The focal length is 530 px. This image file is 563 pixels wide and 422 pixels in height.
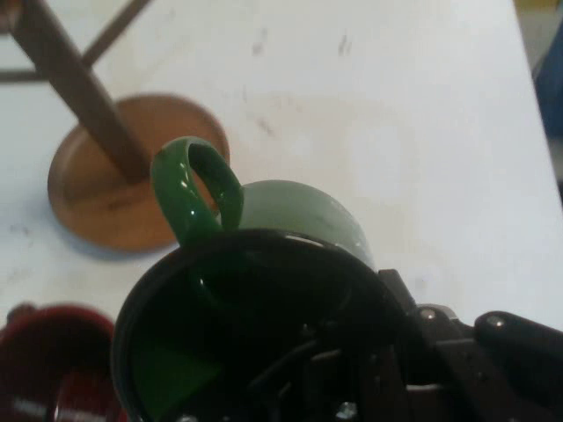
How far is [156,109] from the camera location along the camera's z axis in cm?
45.9

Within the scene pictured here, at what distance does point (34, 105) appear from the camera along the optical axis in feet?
1.616

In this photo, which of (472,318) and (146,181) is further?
(146,181)

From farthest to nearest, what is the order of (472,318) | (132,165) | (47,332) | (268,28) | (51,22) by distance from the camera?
(268,28) → (132,165) → (472,318) → (47,332) → (51,22)

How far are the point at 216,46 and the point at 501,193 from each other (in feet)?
0.935

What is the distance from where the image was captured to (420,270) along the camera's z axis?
0.385m

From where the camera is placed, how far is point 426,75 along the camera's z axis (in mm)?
461

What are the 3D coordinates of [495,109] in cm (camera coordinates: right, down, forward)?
(17.4, -8.3, 43.8)

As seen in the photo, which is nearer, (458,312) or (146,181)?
(458,312)

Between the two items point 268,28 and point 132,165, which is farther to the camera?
point 268,28

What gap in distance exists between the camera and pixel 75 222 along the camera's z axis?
0.422 m

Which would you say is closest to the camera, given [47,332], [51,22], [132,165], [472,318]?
[51,22]

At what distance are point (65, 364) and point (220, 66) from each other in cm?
28.4

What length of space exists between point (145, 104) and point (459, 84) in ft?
0.880

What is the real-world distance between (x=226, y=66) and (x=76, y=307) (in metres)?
0.266

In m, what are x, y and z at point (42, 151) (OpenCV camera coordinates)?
(-0.209, -0.051, 0.469)

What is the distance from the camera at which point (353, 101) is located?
458 mm

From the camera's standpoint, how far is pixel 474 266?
1.257 feet

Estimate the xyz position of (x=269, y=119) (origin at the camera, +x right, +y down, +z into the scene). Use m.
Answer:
(-0.011, -0.079, 0.459)

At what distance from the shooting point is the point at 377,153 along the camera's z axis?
0.433m

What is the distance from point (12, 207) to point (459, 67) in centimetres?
39.6

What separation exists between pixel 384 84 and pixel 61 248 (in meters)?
0.301

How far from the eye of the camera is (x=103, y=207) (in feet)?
1.394
